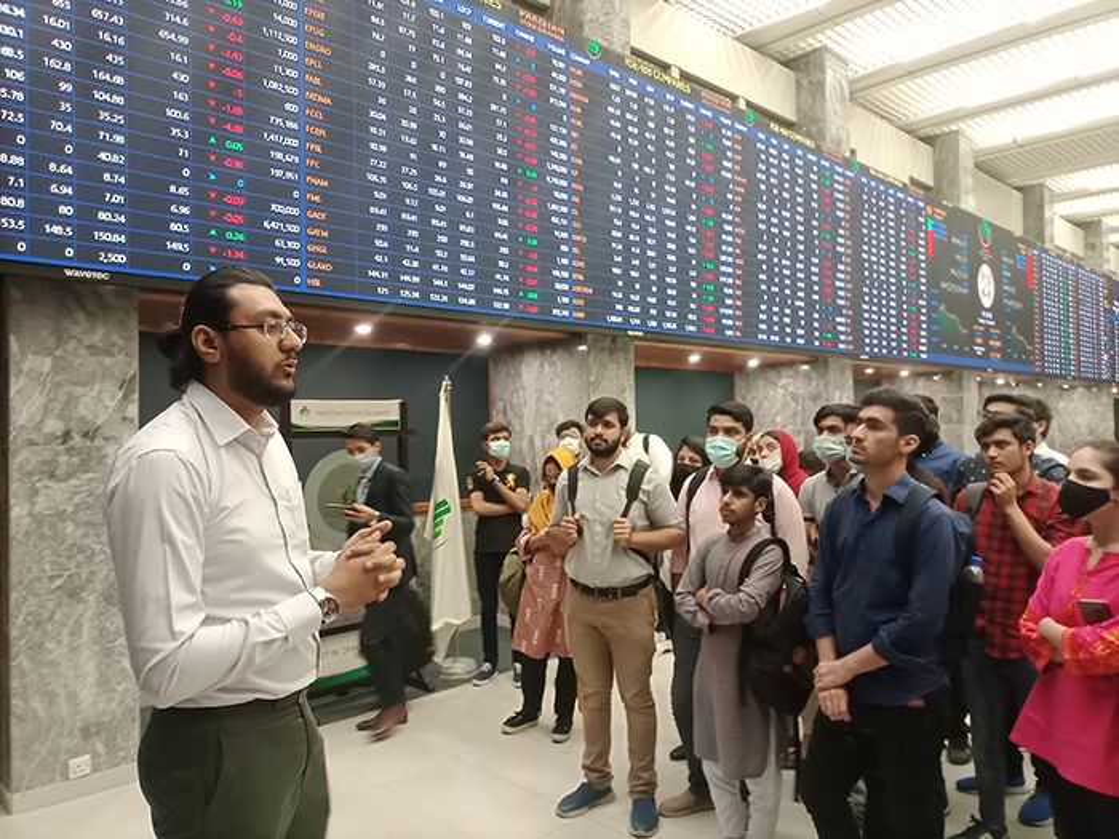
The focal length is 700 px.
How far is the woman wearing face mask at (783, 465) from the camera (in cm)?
396.7
